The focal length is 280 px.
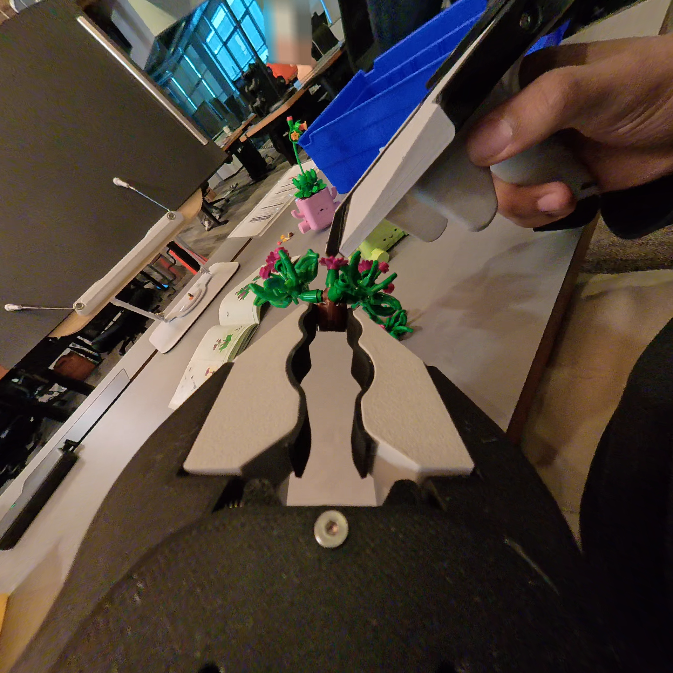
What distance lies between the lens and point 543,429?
0.552 feet

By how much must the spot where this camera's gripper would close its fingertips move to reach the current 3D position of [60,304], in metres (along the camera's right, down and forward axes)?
(-0.412, -0.033, 0.269)

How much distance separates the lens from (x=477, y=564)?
0.046 meters

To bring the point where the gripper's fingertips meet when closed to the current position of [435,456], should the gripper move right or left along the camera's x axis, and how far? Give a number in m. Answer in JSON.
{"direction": "right", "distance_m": 0.023}

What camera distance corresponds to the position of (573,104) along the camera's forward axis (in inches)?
4.41

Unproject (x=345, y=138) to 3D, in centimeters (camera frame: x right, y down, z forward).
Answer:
(1.2, -27.2, 38.8)

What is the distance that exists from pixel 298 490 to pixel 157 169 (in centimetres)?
51.1

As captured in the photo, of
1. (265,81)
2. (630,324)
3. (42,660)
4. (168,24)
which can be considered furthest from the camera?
(168,24)

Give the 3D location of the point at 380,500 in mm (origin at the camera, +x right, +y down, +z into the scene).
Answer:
(26, 97, 167)

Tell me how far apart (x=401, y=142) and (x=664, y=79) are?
10.4 centimetres

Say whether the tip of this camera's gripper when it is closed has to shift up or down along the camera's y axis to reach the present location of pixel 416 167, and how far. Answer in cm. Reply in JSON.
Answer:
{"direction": "up", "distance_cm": 5.5}

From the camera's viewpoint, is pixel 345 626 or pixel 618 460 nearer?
pixel 345 626

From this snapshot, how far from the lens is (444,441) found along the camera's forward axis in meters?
0.070

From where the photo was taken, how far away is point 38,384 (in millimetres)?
2676

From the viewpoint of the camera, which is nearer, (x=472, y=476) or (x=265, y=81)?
(x=472, y=476)

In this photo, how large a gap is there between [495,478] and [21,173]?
2.088 feet

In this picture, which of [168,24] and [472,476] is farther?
[168,24]

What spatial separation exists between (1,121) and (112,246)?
19.7 centimetres

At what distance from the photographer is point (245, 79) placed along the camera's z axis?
2091 mm

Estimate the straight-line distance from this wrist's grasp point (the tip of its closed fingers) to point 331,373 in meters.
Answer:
0.113

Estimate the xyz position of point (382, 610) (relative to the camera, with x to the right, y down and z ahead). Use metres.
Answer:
(0.007, 0.040, 0.041)

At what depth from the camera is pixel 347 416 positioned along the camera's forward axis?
21.8cm

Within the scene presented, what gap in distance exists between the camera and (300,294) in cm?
14.8

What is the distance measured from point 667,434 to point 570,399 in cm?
7.6

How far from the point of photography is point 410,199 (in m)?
0.166

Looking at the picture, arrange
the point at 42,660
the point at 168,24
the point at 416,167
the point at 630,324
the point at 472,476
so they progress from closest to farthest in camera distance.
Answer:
the point at 42,660, the point at 472,476, the point at 416,167, the point at 630,324, the point at 168,24
